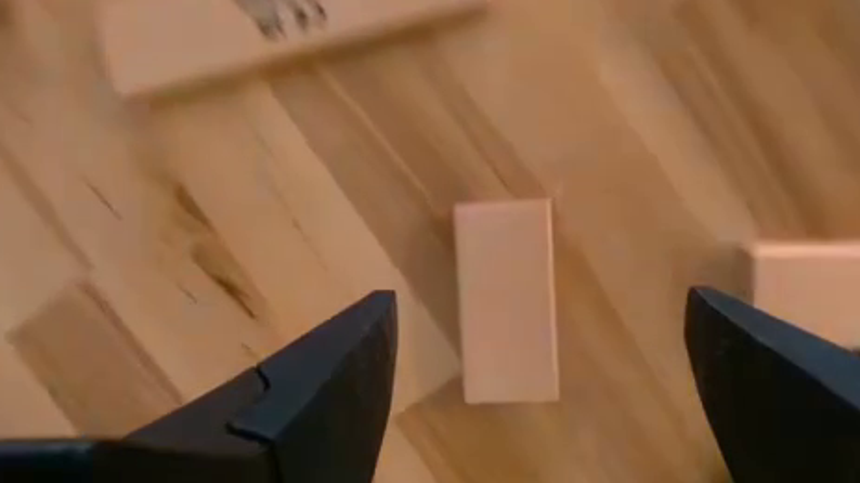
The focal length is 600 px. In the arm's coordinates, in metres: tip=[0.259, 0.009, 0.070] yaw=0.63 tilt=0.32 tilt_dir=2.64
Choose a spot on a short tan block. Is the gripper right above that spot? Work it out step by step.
Short tan block: pixel (508, 300)
Where the gripper would land: (558, 249)
Error right in the picture ≈ -0.015 m
Error up in the picture ≈ -0.016 m
Picture right, in the arm's axes = (cos(yaw), sin(yaw)) = (cos(0.63), sin(0.63)) = (0.808, 0.589)
Picture up, in the arm's axes = (-sin(yaw), cos(yaw)) = (-0.589, 0.808)
Move = error right × picture right + error up × picture up = -0.015 × (0.808, 0.589) + (-0.016) × (-0.589, 0.808) = (-0.003, -0.022) m
Target = tip + move = (0.259, 0.009) + (-0.003, -0.022) = (0.256, -0.013) m
Distance to move = √((-0.003)² + (-0.022)²) = 0.022 m
Lined up (within 0.02 m)? 0.022 ≥ 0.02, so no
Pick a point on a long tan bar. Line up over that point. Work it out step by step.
Long tan bar: pixel (290, 0)
Where the gripper would land: (558, 249)
Error right in the picture ≈ -0.085 m
Error up in the picture ≈ 0.078 m
Picture right, in the arm's axes = (cos(yaw), sin(yaw)) = (cos(0.63), sin(0.63)) = (0.808, 0.589)
Picture up, in the arm's axes = (-sin(yaw), cos(yaw)) = (-0.589, 0.808)
Move = error right × picture right + error up × picture up = -0.085 × (0.808, 0.589) + 0.078 × (-0.589, 0.808) = (-0.115, 0.013) m
Target = tip + move = (0.259, 0.009) + (-0.115, 0.013) = (0.144, 0.022) m
Distance to move = √((-0.115)² + 0.013²) = 0.116 m
Lined up before moving (within 0.02 m)? 0.116 ≥ 0.02, so no
